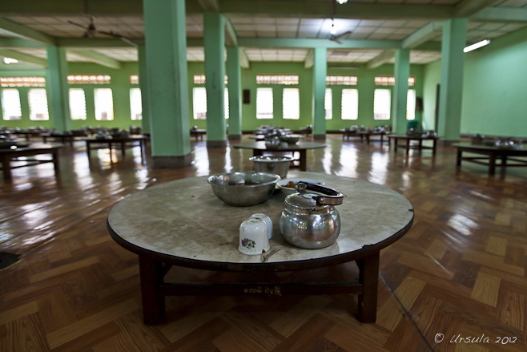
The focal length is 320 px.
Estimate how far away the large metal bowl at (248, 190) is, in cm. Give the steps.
Opposite edges: (207, 179), (280, 179)
Physical size ≈ 29.7 cm
Apparent size = 280 - 207 = 73 px
Depth = focal length × physical size / apparent size = 320 × 29.7 / 73 = 130.2 cm
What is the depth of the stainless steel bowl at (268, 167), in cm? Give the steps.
Opposite edges: (249, 158), (289, 168)
Physical size ≈ 22.9 cm
Apparent size = √((289 - 249)² + (168 - 158)²) = 41 px
Depth = focal length × physical size / apparent size = 320 × 22.9 / 41 = 178.7 cm
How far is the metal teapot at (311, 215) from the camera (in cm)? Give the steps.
Opposite edges: (310, 182), (310, 249)
Physical size ≈ 19.2 cm
Apparent size = 249 - 182 = 67 px
Depth = focal length × physical size / apparent size = 320 × 19.2 / 67 = 91.7 cm
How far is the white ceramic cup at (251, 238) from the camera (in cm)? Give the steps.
Opposite edges: (253, 217), (253, 255)
Physical size ≈ 10.5 cm
Apparent size = 255 - 217 = 38 px
Depth = focal length × physical size / apparent size = 320 × 10.5 / 38 = 88.4 cm
